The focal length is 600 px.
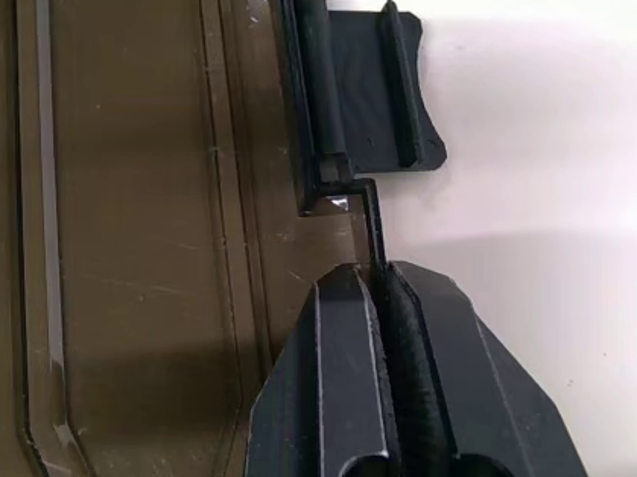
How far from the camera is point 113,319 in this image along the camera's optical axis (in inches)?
3.84

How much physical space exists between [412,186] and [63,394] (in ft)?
0.240

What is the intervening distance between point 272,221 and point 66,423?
0.156 ft

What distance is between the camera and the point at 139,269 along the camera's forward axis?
3.96 inches

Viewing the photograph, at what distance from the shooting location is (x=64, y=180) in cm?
10.2

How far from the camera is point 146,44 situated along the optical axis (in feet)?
0.370

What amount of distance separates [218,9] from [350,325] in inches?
2.93

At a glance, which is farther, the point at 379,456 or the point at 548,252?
the point at 548,252

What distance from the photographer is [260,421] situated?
6.5 cm

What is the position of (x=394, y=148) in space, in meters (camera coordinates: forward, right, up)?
(0.109, 0.014, 0.016)

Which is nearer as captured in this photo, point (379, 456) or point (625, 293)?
point (379, 456)

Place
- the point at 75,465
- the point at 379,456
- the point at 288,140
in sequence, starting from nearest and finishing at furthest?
1. the point at 379,456
2. the point at 75,465
3. the point at 288,140

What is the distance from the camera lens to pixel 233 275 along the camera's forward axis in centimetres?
10.3

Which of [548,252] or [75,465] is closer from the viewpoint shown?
[75,465]

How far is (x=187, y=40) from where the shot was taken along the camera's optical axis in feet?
0.377

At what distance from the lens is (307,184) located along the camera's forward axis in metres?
0.105

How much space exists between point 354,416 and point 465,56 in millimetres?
92

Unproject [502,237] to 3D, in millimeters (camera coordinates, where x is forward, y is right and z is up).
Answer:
(118, 36, 0)

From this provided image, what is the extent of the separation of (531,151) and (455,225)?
24 mm

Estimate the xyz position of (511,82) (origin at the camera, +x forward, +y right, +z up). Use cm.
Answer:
(12.9, 4.1, 3.3)

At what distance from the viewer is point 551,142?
0.126 metres

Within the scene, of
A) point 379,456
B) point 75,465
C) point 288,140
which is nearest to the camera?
point 379,456
